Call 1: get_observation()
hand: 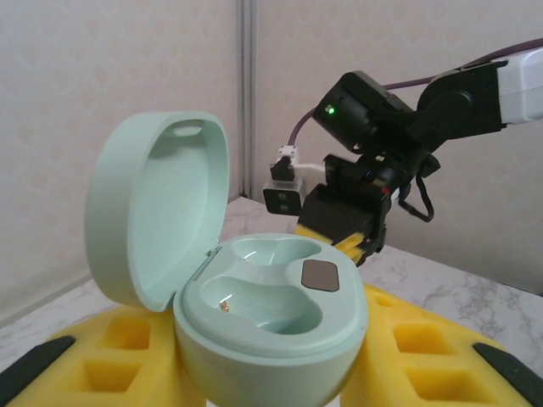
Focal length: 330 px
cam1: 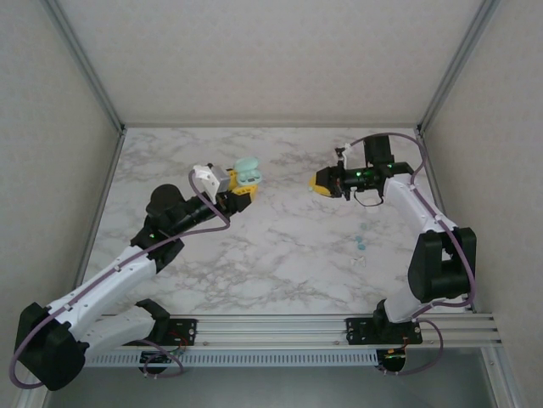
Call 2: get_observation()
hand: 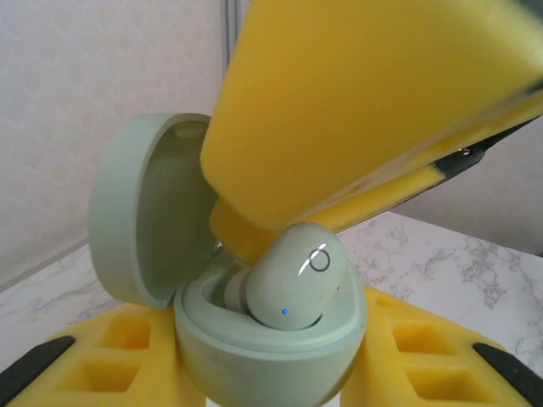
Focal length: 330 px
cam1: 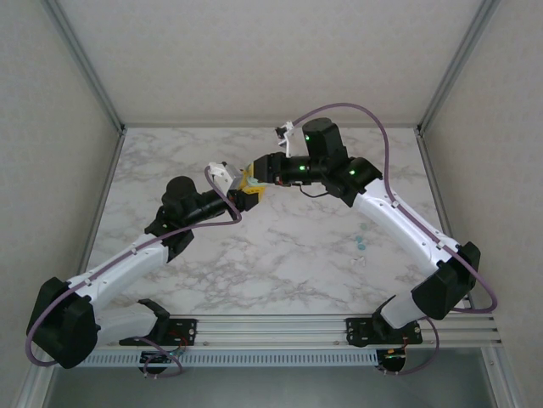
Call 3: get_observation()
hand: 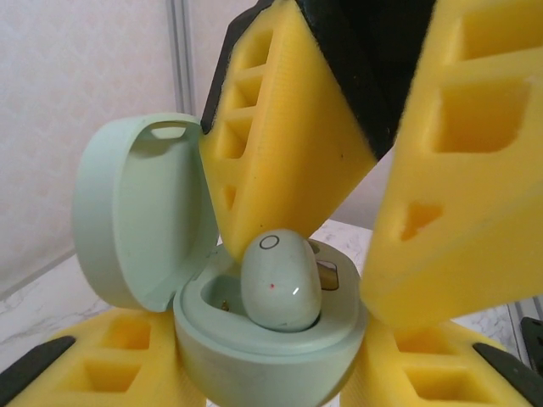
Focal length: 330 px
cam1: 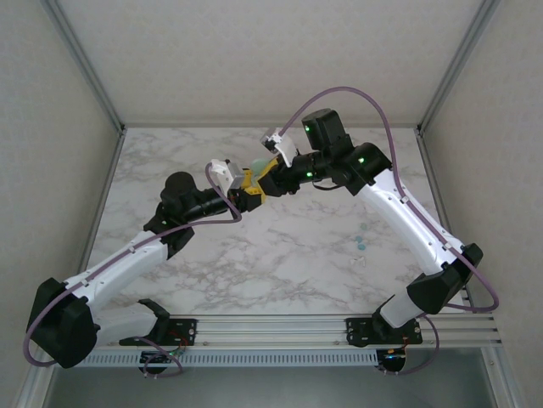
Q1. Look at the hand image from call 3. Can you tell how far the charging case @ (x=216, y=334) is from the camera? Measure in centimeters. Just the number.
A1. 5.3

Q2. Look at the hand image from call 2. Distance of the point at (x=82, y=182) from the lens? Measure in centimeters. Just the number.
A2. 56.3

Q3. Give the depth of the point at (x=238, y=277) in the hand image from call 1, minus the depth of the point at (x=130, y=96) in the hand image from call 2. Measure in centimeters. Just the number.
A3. -51.9

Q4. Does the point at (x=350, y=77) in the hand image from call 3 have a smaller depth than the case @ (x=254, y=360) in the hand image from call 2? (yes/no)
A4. No.

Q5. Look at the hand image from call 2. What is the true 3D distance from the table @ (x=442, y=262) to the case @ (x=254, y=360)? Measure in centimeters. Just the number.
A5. 58.7

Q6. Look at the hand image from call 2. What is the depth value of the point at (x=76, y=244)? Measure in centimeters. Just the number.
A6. 57.2

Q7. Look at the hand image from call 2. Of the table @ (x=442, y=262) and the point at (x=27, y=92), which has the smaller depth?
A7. point at (x=27, y=92)

